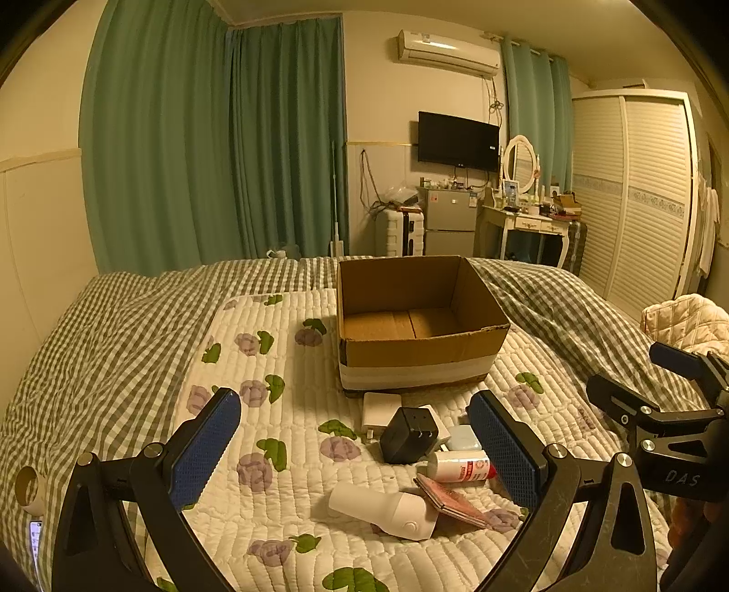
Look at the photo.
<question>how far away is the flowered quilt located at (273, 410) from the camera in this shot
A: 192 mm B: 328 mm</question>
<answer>B</answer>
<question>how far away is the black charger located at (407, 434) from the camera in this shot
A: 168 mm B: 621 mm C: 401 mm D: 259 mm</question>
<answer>D</answer>
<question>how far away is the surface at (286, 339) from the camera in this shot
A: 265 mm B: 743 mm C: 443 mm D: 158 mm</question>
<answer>C</answer>
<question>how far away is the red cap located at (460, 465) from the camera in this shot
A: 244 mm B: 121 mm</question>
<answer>A</answer>
